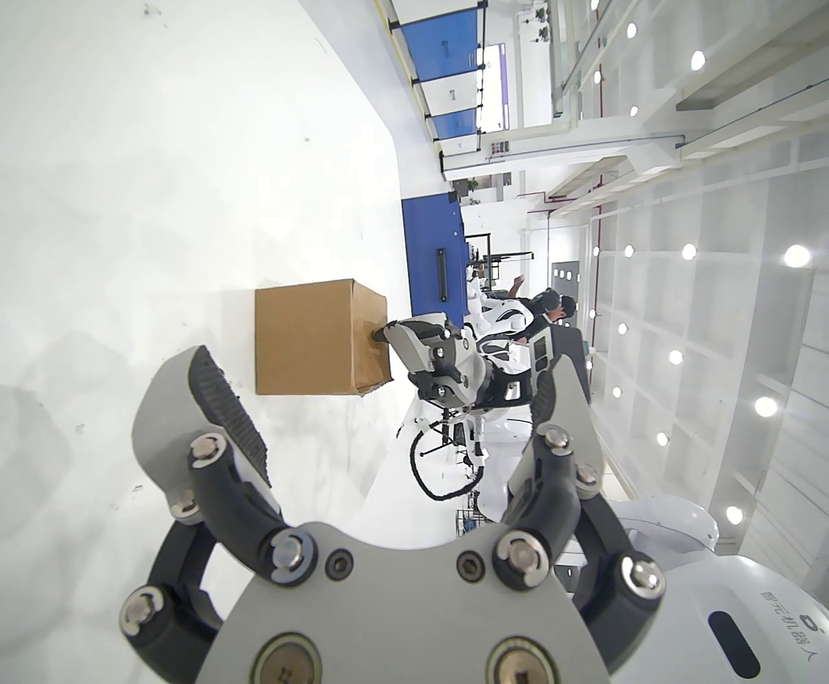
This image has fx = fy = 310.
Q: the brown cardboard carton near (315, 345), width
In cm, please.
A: Roughly 8.6 centimeters.
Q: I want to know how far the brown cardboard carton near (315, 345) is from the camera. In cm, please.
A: Approximately 22.2 centimeters.
